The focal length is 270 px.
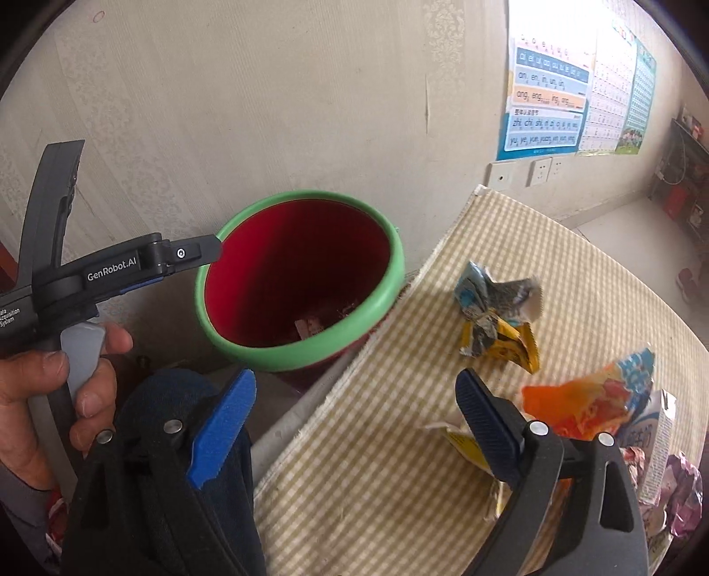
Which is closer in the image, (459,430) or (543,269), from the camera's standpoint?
(459,430)

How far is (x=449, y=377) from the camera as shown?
0.728 ft

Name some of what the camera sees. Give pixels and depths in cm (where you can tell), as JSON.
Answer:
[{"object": "papered wall", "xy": [266, 111], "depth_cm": 30.9}, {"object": "poster", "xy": [550, 115], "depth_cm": 42.8}, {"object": "checked tablecloth", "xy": [399, 443], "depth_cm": 19.7}, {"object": "orange wrapper", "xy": [585, 399]}]

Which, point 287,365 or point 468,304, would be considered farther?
point 468,304

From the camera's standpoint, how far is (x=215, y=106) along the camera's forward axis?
27.0 centimetres

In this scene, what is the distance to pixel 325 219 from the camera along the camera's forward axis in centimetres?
37.7

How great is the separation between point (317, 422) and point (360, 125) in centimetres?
42.0

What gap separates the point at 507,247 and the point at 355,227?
0.202 metres

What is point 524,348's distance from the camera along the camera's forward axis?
0.194 meters

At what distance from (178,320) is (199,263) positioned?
1.740 ft

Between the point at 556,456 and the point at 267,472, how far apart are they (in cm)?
21.8

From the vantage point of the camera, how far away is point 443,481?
0.567 feet

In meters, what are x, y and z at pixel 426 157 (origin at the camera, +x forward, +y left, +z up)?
(0.464, -0.138, 0.272)

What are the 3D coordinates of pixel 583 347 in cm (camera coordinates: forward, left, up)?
(20.9, -24.2, -5.2)

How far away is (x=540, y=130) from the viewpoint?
1.522 feet

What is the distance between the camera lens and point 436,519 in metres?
0.155

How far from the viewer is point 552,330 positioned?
0.745 feet
